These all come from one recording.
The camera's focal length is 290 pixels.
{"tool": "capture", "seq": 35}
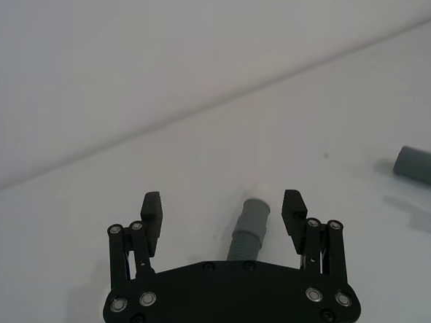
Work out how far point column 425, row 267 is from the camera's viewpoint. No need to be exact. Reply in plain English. The range from the camera to point column 425, row 267 is 0.23 metres.
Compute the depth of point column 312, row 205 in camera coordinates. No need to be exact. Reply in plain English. Along the camera's viewing axis, point column 312, row 205 is 0.28 metres out.
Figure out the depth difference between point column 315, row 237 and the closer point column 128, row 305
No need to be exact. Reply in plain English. The front-to-back separation from point column 128, row 305 back to point column 315, row 237 is 0.04 metres.
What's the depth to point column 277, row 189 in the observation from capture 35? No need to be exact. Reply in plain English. Measured from the camera, point column 277, row 189 in the observation from capture 35 is 0.30 metres away.
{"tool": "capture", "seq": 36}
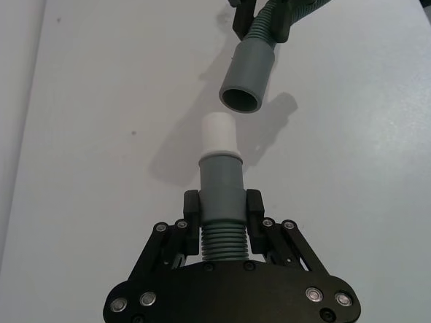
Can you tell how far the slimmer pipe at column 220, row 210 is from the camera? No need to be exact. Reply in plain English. The photo places the slimmer pipe at column 220, row 210 at a depth of 0.14 metres.
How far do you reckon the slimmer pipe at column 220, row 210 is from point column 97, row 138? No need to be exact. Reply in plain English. Measured point to point, the slimmer pipe at column 220, row 210 and point column 97, row 138 are 0.22 metres apart.
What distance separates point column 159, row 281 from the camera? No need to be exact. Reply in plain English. The z-distance from the camera to point column 159, row 281 is 0.10 metres.
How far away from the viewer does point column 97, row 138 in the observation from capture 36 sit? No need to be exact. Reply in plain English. The depth of point column 97, row 138 in the observation from capture 36 is 0.31 metres.
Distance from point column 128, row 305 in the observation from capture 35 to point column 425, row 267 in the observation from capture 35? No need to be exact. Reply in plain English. Going straight from point column 425, row 267 in the observation from capture 35 to point column 128, row 305 in the observation from capture 35 covers 0.24 metres.
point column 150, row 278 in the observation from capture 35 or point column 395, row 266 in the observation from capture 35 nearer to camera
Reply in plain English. In the depth comparison of point column 150, row 278 in the observation from capture 35 and point column 395, row 266 in the observation from capture 35, the closer one is point column 150, row 278 in the observation from capture 35.
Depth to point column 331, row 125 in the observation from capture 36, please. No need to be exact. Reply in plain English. Point column 331, row 125 in the observation from capture 36 has a depth from the camera of 0.28 metres.
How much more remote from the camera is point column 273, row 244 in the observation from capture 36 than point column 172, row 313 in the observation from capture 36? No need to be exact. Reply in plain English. The additional distance from the camera to point column 273, row 244 in the observation from capture 36, beyond point column 172, row 313 in the observation from capture 36, is 0.04 metres.
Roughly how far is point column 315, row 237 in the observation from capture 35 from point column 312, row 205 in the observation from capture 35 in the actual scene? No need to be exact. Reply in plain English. Straight-line distance, point column 315, row 237 in the observation from capture 35 to point column 312, row 205 in the observation from capture 35: 0.15 metres.
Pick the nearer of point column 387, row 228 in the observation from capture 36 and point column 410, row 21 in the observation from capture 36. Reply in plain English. Of point column 387, row 228 in the observation from capture 36 and point column 410, row 21 in the observation from capture 36, the one in front from the camera's view is point column 387, row 228 in the observation from capture 36.
